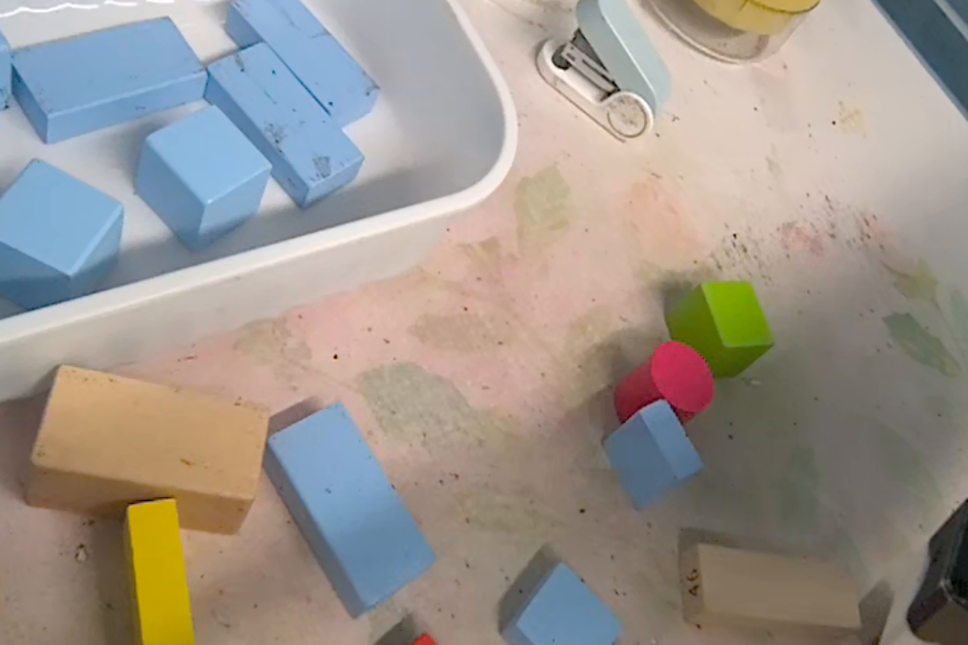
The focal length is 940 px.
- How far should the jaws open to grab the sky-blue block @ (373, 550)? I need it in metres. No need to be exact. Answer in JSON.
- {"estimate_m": 0.03}
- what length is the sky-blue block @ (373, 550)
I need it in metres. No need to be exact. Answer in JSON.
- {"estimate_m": 0.06}
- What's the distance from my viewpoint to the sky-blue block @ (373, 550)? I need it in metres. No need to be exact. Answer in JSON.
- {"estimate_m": 0.30}
